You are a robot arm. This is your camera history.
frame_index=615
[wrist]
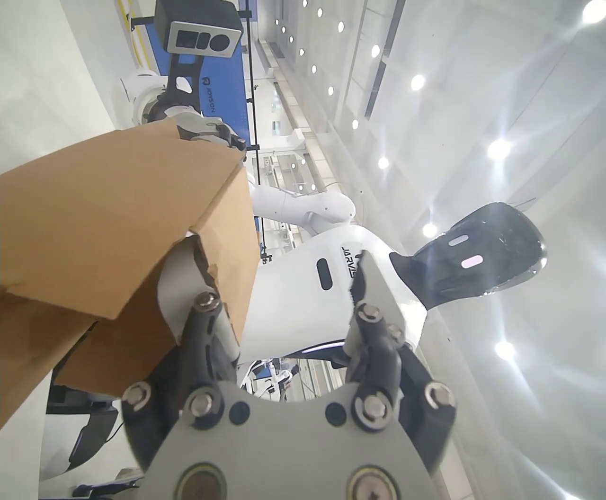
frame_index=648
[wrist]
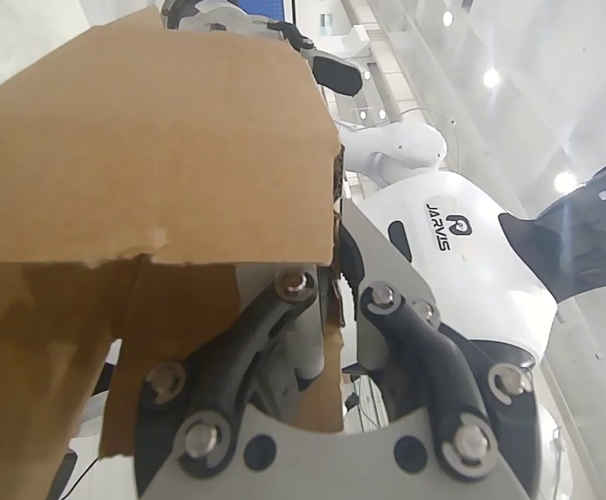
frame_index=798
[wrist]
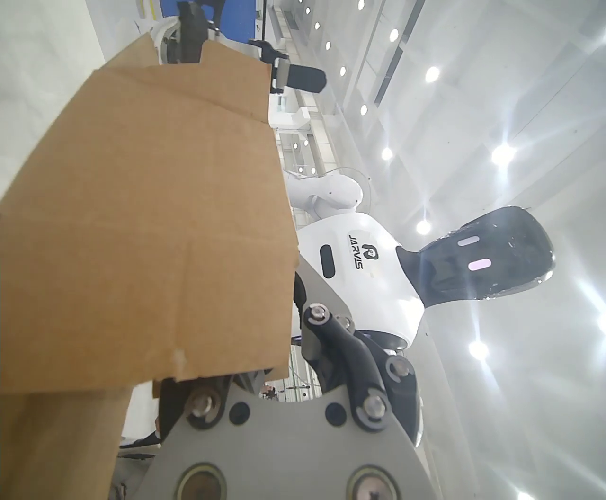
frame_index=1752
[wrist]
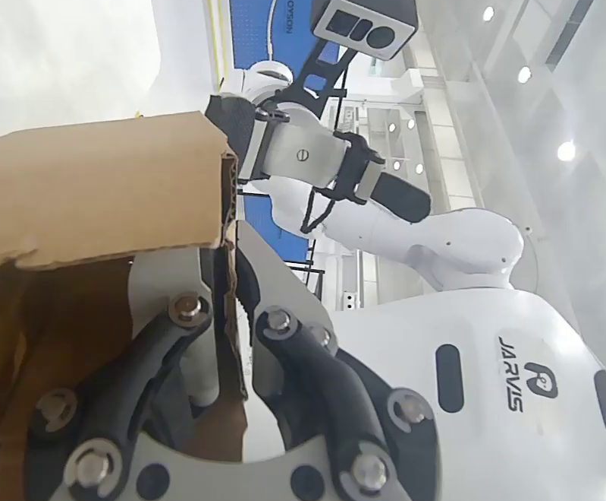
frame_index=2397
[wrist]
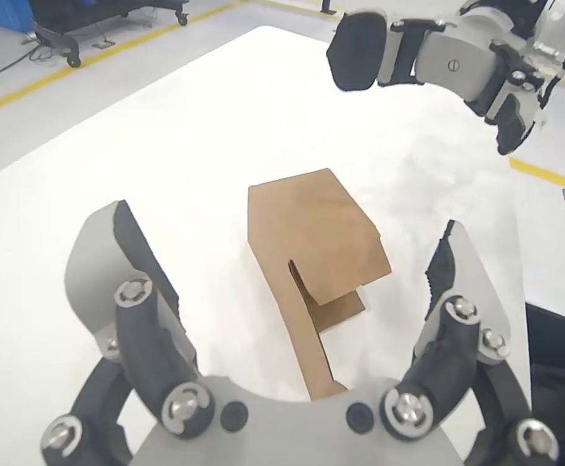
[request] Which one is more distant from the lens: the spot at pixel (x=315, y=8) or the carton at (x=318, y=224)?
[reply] The spot at pixel (x=315, y=8)
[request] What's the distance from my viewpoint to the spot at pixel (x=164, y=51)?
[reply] 6.3 feet
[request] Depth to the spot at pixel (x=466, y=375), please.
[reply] 0.2 feet
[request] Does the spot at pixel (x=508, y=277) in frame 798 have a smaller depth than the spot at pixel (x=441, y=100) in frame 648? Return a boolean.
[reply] True
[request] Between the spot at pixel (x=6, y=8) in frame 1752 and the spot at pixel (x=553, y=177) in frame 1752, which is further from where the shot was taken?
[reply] The spot at pixel (x=553, y=177) in frame 1752
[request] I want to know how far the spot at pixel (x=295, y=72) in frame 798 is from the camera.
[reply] 0.7 feet
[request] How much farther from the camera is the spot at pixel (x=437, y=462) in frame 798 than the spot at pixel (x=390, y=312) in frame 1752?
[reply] 10.8 feet
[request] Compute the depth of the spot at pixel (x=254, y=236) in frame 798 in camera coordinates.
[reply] 0.2 feet
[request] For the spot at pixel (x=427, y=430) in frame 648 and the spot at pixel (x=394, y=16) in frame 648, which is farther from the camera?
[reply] The spot at pixel (x=394, y=16) in frame 648
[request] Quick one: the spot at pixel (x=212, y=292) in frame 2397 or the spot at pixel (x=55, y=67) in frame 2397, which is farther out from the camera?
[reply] The spot at pixel (x=55, y=67) in frame 2397
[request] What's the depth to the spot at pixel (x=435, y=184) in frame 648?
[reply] 1.6 feet
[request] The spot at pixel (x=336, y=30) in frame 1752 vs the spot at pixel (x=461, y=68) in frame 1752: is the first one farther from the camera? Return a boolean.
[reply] False
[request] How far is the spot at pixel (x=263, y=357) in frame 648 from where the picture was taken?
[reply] 0.3 feet
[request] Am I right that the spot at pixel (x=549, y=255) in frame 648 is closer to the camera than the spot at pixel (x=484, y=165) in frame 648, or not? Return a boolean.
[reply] True
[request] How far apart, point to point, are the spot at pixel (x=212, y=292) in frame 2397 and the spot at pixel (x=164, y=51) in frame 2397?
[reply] 7.3 feet
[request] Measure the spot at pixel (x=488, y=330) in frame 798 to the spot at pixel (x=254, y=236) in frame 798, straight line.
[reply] 15.1 feet
